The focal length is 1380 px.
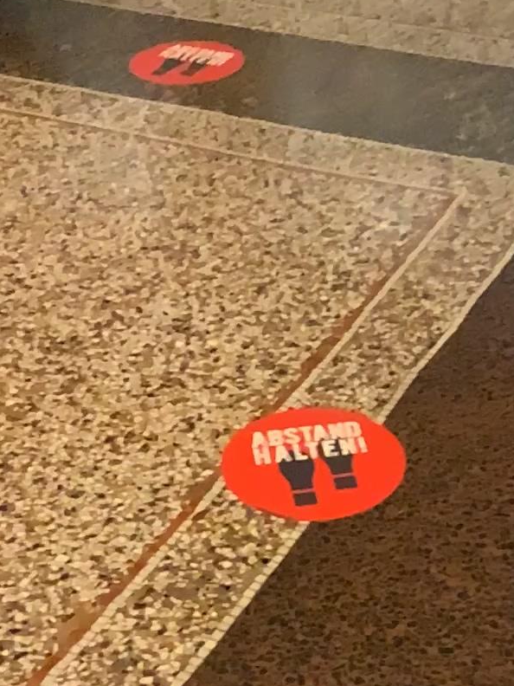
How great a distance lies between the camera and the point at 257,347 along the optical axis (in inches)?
98.5

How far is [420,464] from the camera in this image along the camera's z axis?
7.16ft

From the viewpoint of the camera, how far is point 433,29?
384 centimetres

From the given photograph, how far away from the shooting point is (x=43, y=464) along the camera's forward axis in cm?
223

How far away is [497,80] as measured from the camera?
349 centimetres

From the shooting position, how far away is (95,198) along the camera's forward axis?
3.03 metres

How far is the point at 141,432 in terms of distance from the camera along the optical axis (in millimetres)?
2298

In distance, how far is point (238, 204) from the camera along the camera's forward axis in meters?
2.97

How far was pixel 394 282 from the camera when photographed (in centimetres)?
267
